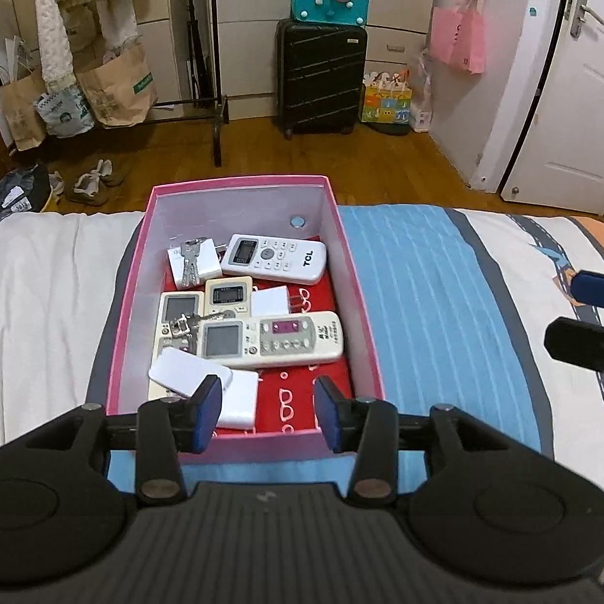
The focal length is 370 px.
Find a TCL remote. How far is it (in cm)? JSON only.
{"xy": [275, 252], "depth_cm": 43.4}
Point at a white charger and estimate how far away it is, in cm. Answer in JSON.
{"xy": [270, 302], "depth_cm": 39.5}
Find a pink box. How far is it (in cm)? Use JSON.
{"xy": [124, 310], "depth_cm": 30.8}
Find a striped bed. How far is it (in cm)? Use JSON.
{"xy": [430, 291], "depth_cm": 43.6}
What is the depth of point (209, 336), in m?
0.366
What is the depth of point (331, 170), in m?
1.362
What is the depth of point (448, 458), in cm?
6.4
